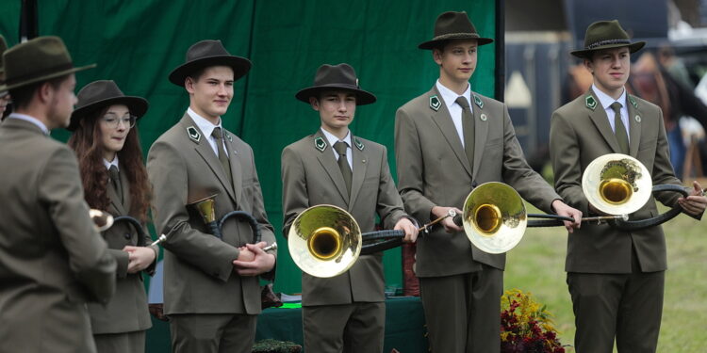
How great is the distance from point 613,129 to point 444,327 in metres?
1.70

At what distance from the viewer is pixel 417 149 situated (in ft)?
40.7

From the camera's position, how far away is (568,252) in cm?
1303

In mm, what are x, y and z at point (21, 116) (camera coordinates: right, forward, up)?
(-1222, 8087, 222)

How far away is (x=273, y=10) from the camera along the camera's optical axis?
1521 centimetres

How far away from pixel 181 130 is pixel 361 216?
1.53m

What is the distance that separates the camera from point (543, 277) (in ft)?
101

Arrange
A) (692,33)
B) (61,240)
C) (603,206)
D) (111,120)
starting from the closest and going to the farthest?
(61,240), (111,120), (603,206), (692,33)

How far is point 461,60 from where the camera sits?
12.5 m

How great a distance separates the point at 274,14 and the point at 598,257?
361cm

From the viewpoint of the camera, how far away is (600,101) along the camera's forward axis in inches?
511

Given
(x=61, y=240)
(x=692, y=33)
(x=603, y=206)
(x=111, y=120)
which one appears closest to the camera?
(x=61, y=240)

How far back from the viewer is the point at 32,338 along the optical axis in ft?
25.8

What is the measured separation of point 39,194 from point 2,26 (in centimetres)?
524

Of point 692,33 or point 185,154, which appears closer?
point 185,154

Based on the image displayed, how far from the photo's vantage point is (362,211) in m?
12.2

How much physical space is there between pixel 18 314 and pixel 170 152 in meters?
3.01

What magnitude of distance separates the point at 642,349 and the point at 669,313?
1194cm

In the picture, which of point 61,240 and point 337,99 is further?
point 337,99

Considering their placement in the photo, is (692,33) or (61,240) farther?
(692,33)

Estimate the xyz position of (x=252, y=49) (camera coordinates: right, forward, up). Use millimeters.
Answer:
(-695, 15089, 873)

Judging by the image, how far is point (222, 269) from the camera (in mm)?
10624

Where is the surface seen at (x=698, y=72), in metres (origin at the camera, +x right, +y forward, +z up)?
(6.47, 41.31, 1.95)
